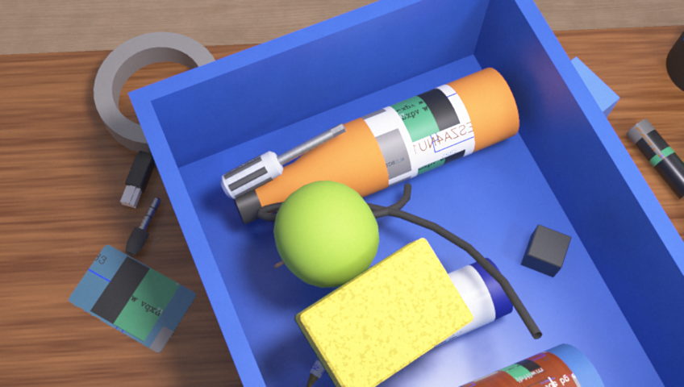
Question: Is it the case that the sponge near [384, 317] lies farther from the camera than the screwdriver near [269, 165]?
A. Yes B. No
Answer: B

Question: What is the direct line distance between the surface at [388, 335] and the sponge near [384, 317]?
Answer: 0.012 meters

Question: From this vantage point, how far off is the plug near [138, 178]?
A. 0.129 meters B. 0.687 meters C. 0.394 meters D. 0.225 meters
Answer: B

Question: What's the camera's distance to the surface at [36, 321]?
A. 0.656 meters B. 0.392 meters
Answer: A

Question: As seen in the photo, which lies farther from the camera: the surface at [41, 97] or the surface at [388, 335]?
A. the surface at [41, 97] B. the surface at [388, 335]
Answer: A

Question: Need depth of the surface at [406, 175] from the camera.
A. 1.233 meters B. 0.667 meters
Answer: B

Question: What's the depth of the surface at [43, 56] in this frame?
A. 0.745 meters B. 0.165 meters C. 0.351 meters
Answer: A

